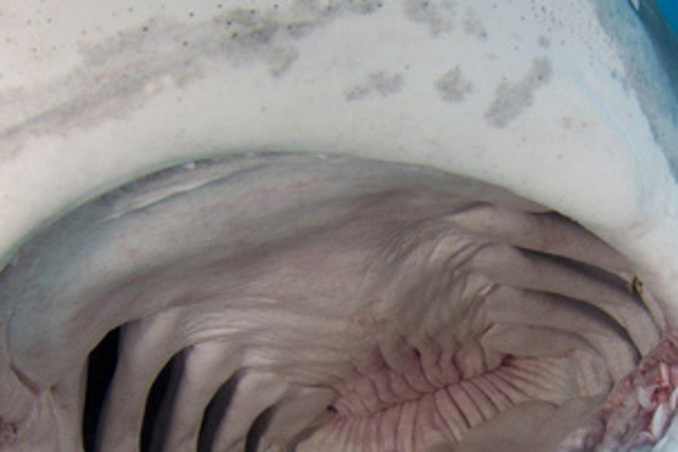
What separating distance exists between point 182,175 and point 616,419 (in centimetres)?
84

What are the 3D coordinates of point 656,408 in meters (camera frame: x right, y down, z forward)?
(0.52, 0.30, 1.66)

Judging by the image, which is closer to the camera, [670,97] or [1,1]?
[1,1]

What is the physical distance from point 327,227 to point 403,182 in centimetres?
23

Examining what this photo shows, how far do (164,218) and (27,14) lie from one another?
59cm

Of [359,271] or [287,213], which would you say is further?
[359,271]

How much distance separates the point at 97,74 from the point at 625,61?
73cm

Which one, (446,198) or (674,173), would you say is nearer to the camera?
(674,173)

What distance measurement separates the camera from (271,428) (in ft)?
8.68

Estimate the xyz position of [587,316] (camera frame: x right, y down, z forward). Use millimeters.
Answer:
(582, 212, 2407)

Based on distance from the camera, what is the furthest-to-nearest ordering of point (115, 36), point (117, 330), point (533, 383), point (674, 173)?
point (533, 383) → point (117, 330) → point (674, 173) → point (115, 36)

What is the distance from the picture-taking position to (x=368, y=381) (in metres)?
2.70

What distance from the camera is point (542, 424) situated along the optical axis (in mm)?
2384

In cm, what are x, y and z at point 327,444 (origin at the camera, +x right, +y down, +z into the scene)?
(-3, 58, 275)

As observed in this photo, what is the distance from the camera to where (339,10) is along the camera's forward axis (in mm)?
1128

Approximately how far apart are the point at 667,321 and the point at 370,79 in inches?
29.3

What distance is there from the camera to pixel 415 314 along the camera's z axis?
2513mm

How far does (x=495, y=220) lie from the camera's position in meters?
2.05

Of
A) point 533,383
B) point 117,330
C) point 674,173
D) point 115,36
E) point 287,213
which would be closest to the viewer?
point 115,36

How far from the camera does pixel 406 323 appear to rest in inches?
100

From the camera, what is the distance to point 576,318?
2.41 metres

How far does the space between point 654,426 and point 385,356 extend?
1.07m

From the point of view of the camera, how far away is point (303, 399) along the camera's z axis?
2.66 meters
